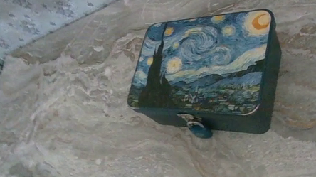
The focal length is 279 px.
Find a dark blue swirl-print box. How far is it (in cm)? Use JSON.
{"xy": [207, 74], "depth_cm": 32.3}
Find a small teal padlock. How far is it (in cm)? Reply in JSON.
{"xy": [201, 130], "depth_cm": 36.1}
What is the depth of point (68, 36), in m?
0.62
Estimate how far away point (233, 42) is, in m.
0.32
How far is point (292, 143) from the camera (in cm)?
32.6
